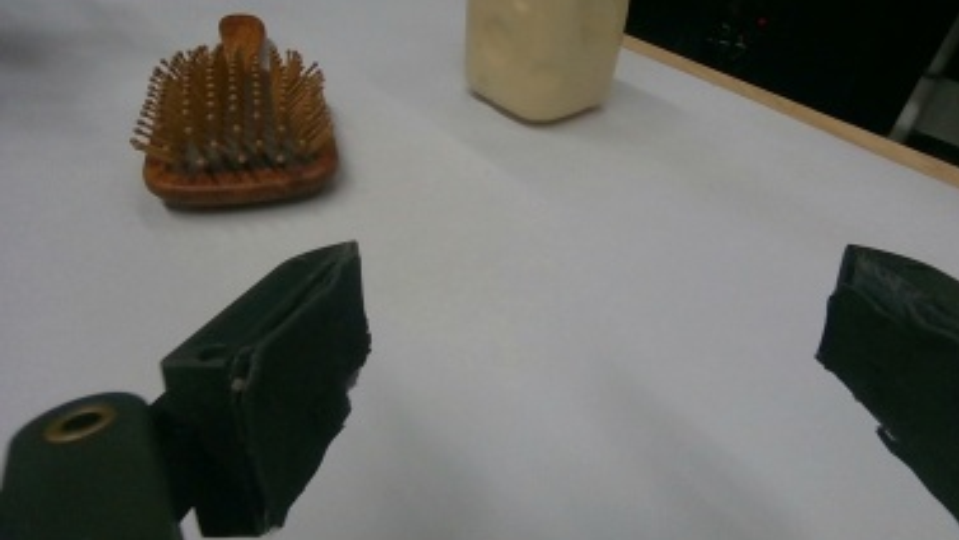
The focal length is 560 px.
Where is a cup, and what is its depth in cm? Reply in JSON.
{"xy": [550, 24], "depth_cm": 31.7}
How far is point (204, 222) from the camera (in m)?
0.244
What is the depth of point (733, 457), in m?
0.185
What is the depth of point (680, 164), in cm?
34.7
